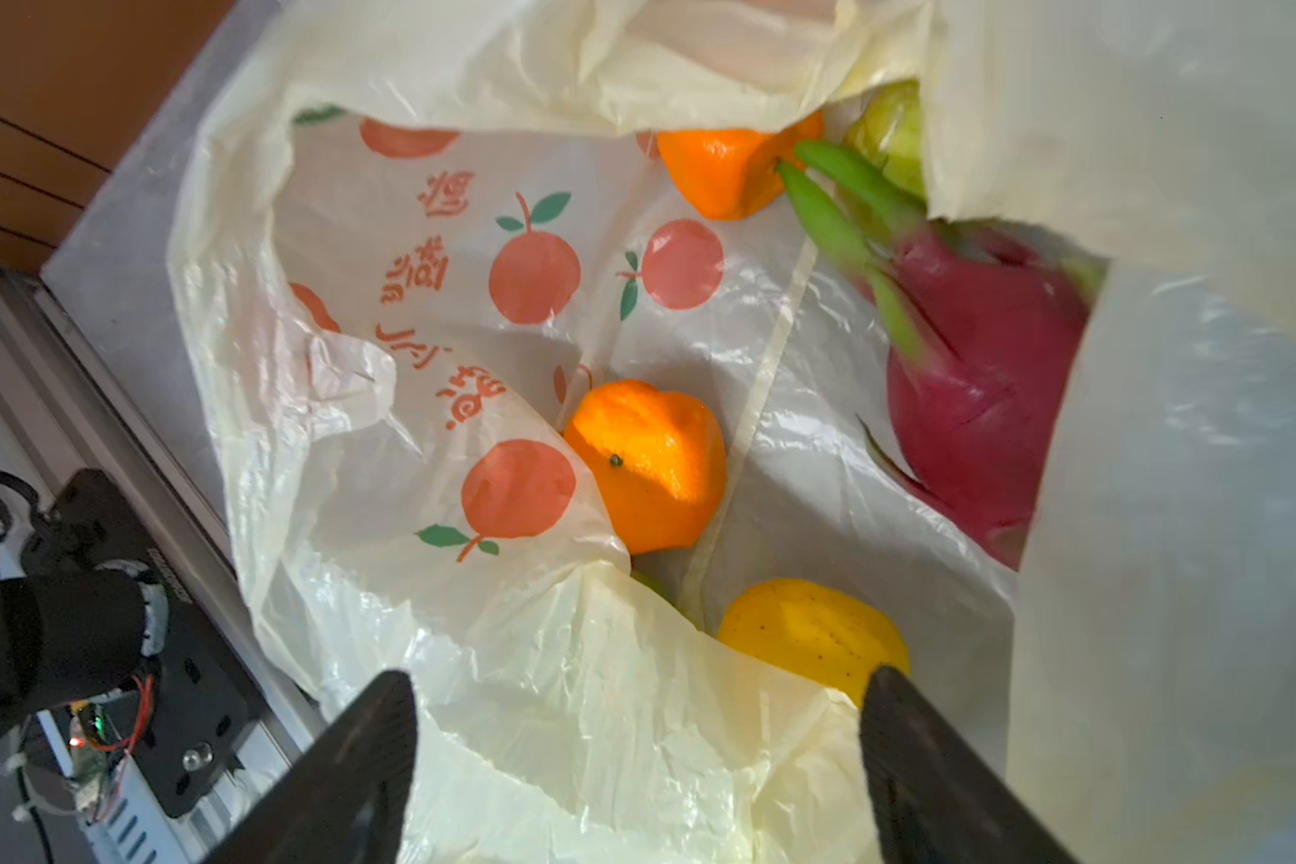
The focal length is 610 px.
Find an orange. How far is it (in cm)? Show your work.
Location: (648, 441)
Opposite edges: (615, 382), (698, 537)
Apparent span = √((698 − 615)² + (537 − 382)²) = 176 px
Real span ≈ 7.1 cm
Distance from the camera = focal length × real span / apparent span = 610 × 7.1 / 176 = 24.6 cm
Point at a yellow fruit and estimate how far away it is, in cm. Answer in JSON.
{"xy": [799, 626], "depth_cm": 20.8}
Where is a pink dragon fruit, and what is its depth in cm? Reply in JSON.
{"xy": [980, 309], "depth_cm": 19.8}
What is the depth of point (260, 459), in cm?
19.8
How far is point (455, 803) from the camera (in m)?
0.17
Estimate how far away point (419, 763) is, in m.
0.17
